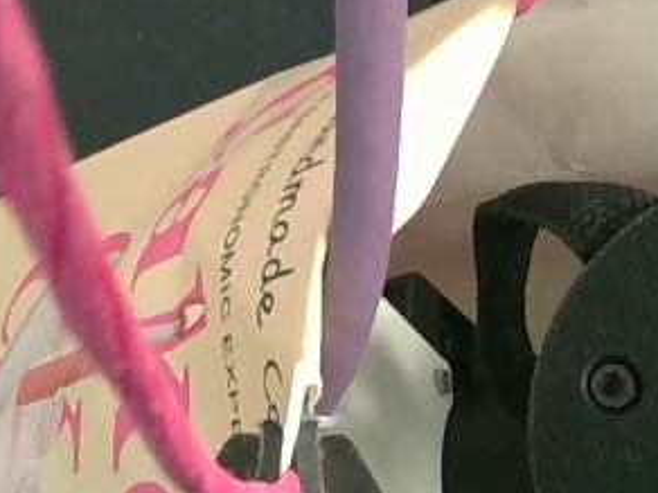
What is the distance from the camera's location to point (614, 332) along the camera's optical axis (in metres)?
0.10

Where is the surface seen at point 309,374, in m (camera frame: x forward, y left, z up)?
(0.101, 0.002, -0.014)

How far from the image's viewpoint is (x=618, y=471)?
10.1 centimetres

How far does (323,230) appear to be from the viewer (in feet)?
0.35

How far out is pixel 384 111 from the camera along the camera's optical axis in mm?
95

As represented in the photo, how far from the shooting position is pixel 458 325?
215 millimetres

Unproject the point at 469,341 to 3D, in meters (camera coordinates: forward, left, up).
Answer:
(0.210, -0.033, -0.022)

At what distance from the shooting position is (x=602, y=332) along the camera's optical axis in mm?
105

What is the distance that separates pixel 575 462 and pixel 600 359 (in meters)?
0.01

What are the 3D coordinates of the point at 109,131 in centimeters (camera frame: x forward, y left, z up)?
(45.9, 11.7, 6.1)

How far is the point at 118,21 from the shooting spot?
506mm

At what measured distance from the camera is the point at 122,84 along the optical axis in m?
0.48

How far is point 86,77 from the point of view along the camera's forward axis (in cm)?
47.9
